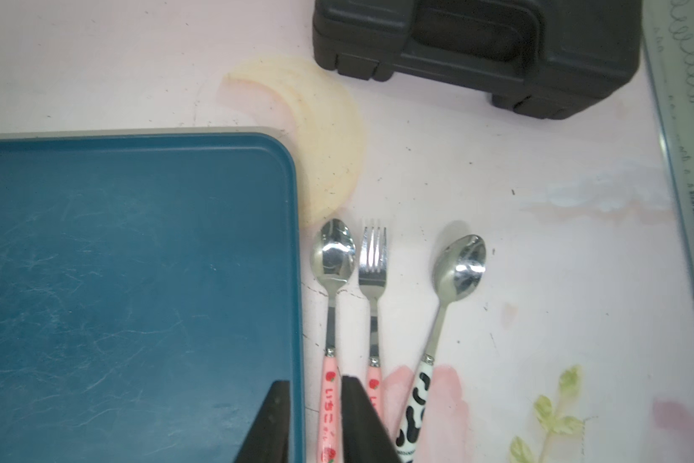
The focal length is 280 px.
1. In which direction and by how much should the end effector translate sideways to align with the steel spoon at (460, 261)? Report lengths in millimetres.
114mm to the right.
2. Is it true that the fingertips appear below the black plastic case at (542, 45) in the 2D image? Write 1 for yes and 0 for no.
1.
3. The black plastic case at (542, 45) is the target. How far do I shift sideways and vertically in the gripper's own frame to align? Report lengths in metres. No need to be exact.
0.17m to the right / 0.11m up.
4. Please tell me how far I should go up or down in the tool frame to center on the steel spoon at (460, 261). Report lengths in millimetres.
29mm down.
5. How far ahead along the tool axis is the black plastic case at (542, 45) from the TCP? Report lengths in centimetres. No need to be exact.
18cm.
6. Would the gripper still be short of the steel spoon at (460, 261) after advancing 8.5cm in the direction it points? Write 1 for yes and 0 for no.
1
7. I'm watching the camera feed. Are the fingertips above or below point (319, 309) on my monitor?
Below.
